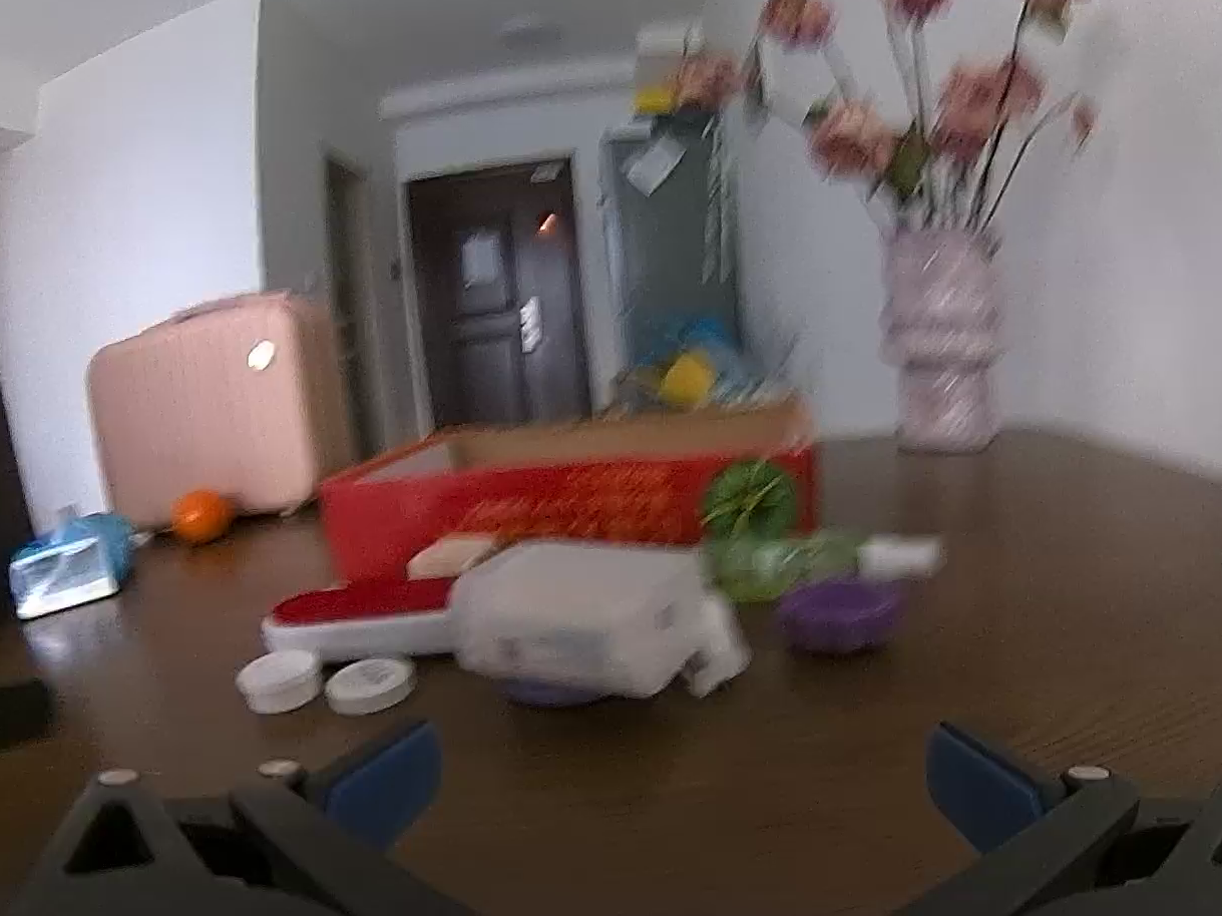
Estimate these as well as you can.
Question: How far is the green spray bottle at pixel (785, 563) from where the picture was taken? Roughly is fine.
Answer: 38cm.

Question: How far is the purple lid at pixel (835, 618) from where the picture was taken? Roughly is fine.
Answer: 31cm.

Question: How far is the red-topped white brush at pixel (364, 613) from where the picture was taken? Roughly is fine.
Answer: 34cm.

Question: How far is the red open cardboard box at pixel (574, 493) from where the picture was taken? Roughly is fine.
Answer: 45cm.

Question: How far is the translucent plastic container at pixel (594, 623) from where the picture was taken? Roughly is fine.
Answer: 26cm.

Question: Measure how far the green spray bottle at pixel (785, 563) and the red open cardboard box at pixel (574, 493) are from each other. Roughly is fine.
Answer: The distance is about 14cm.

